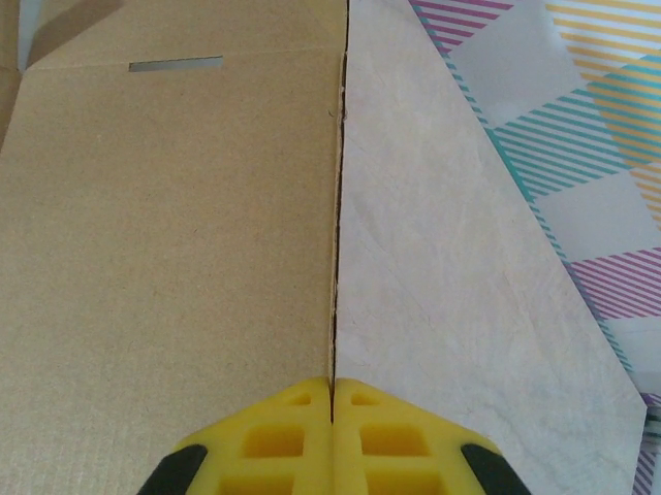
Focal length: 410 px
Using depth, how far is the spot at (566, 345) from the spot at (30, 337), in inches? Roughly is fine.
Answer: about 17 in
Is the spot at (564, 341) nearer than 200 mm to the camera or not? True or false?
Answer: false
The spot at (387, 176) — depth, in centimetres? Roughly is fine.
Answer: about 29 cm
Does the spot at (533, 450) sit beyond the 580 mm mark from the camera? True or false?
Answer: false
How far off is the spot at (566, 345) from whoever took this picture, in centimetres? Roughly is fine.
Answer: about 39 cm
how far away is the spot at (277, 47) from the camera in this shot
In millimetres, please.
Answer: about 170 mm
